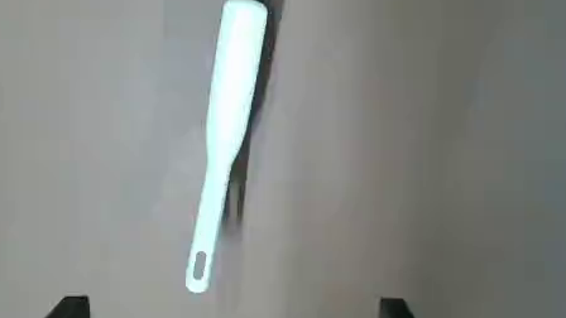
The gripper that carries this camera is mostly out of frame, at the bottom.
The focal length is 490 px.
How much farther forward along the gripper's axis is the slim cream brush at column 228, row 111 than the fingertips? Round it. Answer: To be level with the slim cream brush at column 228, row 111, the gripper must still advance 12 inches.
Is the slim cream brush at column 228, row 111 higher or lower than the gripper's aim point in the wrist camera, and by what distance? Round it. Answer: In the gripper's frame, the slim cream brush at column 228, row 111 sits relative to its pointing line, up or down, at 2 inches up.
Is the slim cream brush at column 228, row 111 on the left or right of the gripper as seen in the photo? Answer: For alignment with the slim cream brush at column 228, row 111, the direction of travel is left.
